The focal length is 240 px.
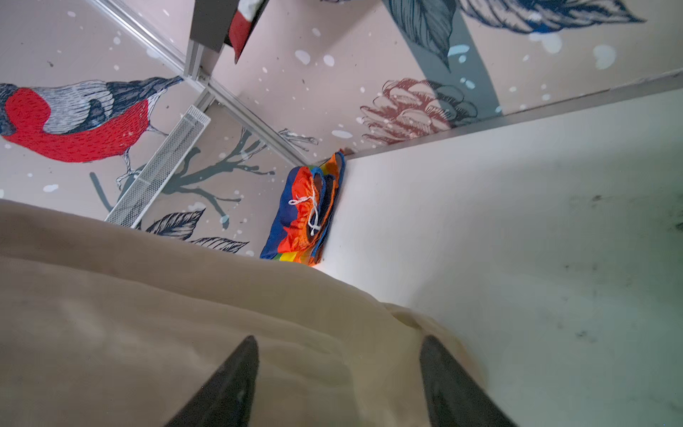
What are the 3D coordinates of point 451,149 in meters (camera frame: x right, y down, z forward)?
(0.187, -0.095, 0.404)

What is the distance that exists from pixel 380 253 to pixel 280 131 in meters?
0.56

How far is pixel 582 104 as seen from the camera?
292 mm

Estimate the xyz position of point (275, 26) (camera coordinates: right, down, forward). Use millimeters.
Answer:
(-123, -327, 457)

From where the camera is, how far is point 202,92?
68.0 centimetres

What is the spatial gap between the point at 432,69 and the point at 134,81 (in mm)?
725

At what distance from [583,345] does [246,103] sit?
0.83 metres

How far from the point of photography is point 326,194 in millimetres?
576

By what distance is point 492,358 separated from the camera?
233mm

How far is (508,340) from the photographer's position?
9.08 inches

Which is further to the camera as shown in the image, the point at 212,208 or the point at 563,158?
the point at 212,208

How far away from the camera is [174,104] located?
0.67m

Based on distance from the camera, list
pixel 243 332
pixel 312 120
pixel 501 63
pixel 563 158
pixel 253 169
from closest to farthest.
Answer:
pixel 243 332 < pixel 563 158 < pixel 501 63 < pixel 312 120 < pixel 253 169

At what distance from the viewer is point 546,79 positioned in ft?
1.05

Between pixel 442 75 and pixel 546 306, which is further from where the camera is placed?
pixel 442 75

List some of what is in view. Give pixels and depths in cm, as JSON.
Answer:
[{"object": "rainbow shorts", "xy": [308, 214], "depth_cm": 58.1}]

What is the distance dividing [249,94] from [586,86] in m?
0.71

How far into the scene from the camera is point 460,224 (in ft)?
1.07
